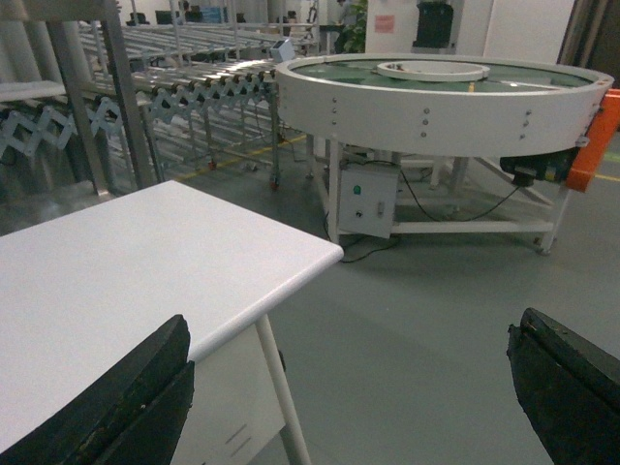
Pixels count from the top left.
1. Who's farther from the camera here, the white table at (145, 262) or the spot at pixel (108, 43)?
It's the spot at pixel (108, 43).
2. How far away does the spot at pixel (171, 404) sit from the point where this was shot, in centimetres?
Roughly 8.8 centimetres from the viewpoint.
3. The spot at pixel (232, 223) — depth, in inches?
Roughly 28.0 inches from the viewpoint.
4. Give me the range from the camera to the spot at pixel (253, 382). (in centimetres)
74.0 centimetres.
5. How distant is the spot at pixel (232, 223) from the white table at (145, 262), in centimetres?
Around 16.5 centimetres.
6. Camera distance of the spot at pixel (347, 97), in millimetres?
I'd say 1573 millimetres.
